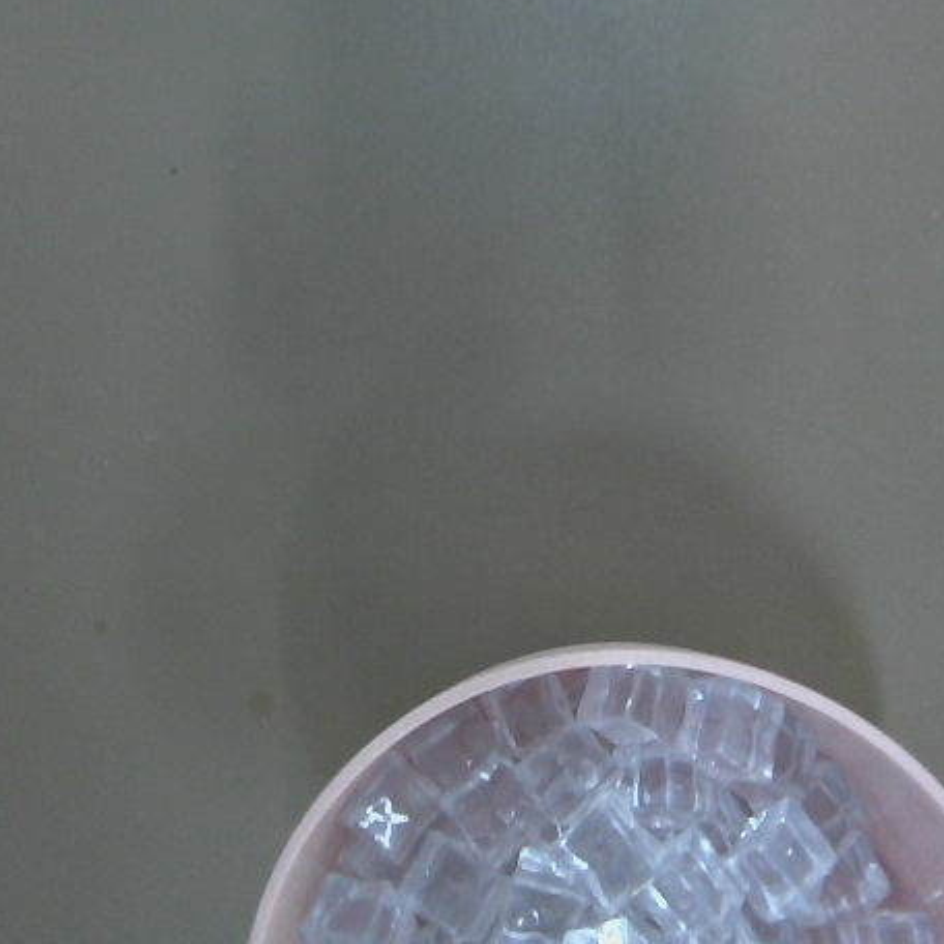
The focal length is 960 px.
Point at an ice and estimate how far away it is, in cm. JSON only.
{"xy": [634, 704], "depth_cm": 27.8}
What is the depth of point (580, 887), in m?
0.272
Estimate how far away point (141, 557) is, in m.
0.344
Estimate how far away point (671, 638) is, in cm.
33.5
